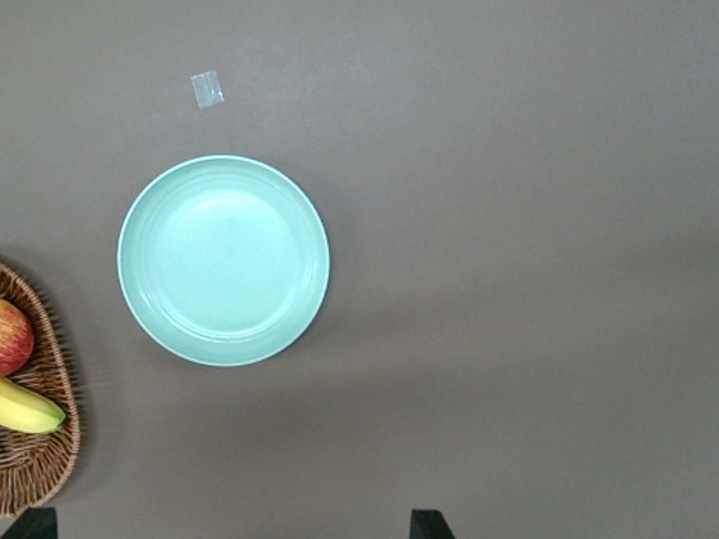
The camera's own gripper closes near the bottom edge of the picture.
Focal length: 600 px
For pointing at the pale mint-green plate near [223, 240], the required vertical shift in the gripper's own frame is up.
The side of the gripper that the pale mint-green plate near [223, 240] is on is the left.
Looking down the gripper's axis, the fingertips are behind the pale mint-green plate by 0.415 metres.
